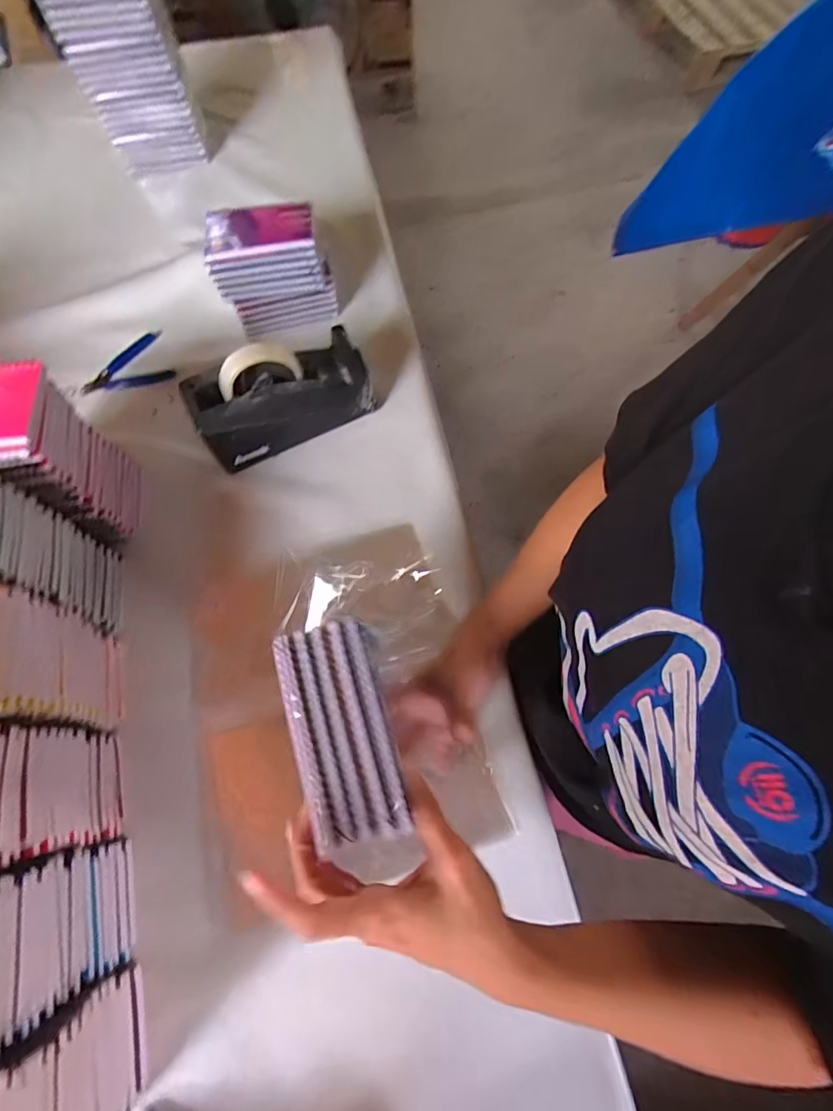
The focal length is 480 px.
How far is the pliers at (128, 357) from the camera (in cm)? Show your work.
Edges: (80, 392), (160, 332)
Actual size across the view ≈ 13.7 cm
Apparent size = √((160 − 80)² + (392 − 332)²) = 100 px
Depth = focal length × actual size / apparent size = 480 × 13.7 / 100 = 65.8 cm
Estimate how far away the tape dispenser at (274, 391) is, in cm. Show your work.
Edges: (197, 431), (363, 358)
Actual size across the view ≈ 21.0 cm
Apparent size = √((363 − 197)² + (431 − 358)²) = 181 px
Depth = focal length × actual size / apparent size = 480 × 21.0 / 181 = 55.7 cm
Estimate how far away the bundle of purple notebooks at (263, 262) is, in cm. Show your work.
Edges: (251, 207), (284, 332)
Actual size across the view ≈ 17.0 cm
Apparent size = √((284 − 251)² + (332 − 207)²) = 129 px
Depth = focal length × actual size / apparent size = 480 × 17.0 / 129 = 63.3 cm
